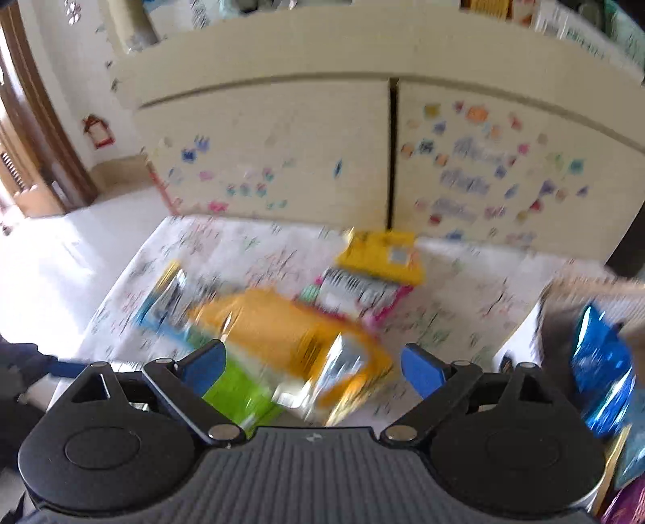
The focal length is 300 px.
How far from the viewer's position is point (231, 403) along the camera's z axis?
17.6 centimetres

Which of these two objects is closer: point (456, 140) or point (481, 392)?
point (481, 392)

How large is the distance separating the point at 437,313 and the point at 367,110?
162 millimetres

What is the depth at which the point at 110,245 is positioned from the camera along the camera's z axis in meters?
0.81

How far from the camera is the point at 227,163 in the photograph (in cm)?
26.8

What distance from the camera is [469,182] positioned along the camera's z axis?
0.703 feet

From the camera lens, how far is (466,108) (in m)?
0.17

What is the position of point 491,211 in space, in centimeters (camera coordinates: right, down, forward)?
(15.7, -5.6, 22.7)

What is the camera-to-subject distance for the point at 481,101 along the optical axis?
0.522ft

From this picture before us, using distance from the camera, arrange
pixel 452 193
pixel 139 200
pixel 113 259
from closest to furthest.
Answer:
1. pixel 452 193
2. pixel 113 259
3. pixel 139 200

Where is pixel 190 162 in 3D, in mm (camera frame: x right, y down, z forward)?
(-129, -118, 279)

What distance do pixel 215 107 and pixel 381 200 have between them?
0.552 ft

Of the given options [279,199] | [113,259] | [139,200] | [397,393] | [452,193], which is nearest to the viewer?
[397,393]

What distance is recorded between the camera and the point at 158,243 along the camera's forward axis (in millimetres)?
318

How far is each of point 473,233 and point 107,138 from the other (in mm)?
1238

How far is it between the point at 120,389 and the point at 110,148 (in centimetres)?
125.3

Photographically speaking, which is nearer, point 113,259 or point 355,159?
point 355,159

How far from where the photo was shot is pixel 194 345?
0.21m

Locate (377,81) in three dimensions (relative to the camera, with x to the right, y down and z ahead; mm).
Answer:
(45, -136, 174)

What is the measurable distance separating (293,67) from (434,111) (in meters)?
0.11

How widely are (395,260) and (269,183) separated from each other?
140 mm

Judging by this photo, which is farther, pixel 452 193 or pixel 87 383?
pixel 452 193

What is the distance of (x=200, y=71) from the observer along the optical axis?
0.19 m
